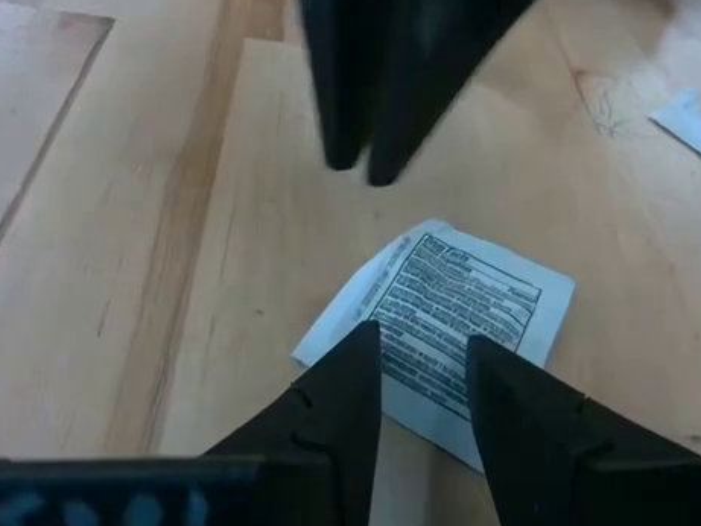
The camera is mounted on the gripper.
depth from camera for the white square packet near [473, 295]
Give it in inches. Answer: Approximately 4.8 inches.
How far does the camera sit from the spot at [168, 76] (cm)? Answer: Approximately 16.0 centimeters.
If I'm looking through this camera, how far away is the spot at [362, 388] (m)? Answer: Approximately 0.084 meters.
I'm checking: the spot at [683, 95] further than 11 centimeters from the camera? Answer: Yes.
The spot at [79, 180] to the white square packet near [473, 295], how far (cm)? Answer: Approximately 10.4 centimeters.
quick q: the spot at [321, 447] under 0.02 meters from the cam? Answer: No.
